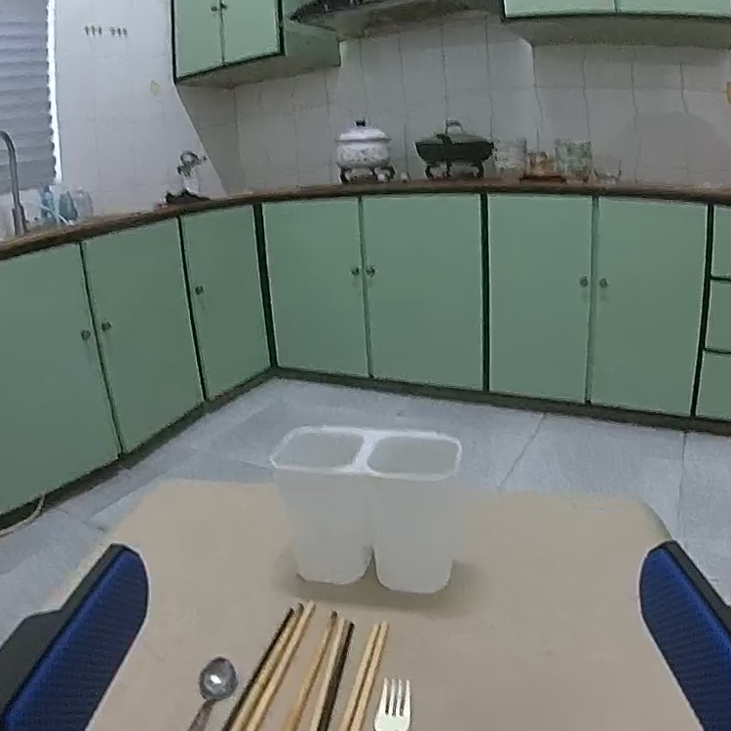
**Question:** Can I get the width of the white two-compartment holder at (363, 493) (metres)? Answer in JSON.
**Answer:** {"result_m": 0.140}

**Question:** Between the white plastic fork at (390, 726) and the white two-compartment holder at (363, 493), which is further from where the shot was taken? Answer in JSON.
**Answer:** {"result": "white two-compartment holder"}

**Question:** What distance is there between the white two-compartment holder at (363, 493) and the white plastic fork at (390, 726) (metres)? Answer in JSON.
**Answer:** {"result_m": 0.185}

